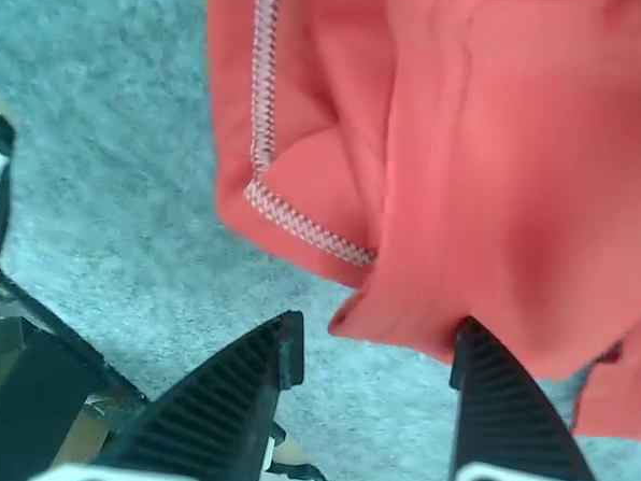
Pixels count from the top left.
Could you estimate how far the point at (228, 282) is from the camera? Measure in centimeters. Leave out the unit.
18.3

So which is further, the point at (214, 463) or the red shirt located at (468, 151)?
red shirt located at (468, 151)

So is the point at (145, 122) further from the camera than 30 centimeters, would you say? Return a boolean.
false

As seen in the photo, which lies farther from the camera: the point at (55, 8) or the point at (261, 419)?
point at (55, 8)

Between the point at (301, 271) and the point at (91, 427), which is nearer the lens?
point at (301, 271)

